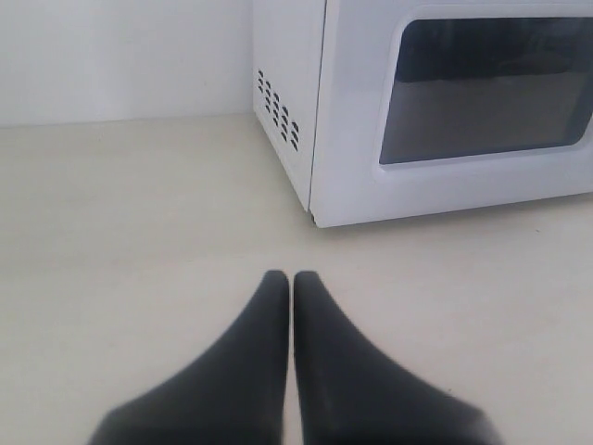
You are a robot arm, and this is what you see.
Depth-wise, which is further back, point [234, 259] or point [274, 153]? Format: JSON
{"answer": "point [274, 153]"}
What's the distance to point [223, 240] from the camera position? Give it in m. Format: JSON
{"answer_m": 0.432}
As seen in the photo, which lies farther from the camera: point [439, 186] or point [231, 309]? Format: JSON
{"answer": "point [439, 186]"}
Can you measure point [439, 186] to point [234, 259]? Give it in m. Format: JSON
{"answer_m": 0.206}
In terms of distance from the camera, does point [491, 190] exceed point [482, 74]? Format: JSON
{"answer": true}
